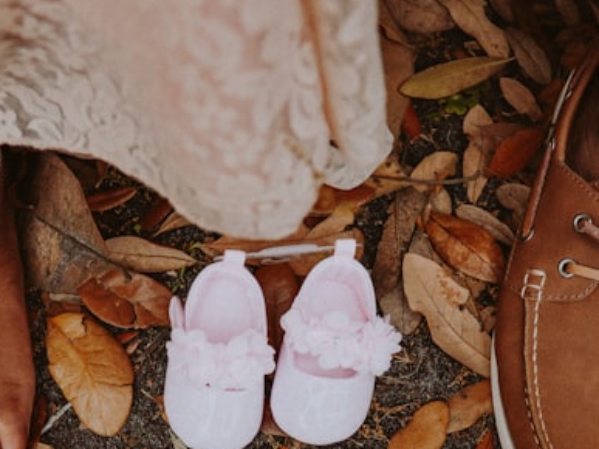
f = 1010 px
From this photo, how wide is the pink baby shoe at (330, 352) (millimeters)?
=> The true width of the pink baby shoe at (330, 352) is 59 millimeters.
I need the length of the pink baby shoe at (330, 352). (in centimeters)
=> Measured along its longest side, the pink baby shoe at (330, 352) is about 11.0 centimeters.
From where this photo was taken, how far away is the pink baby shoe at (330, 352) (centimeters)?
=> From the viewpoint of this photo, the pink baby shoe at (330, 352) is 52.1 centimeters away.
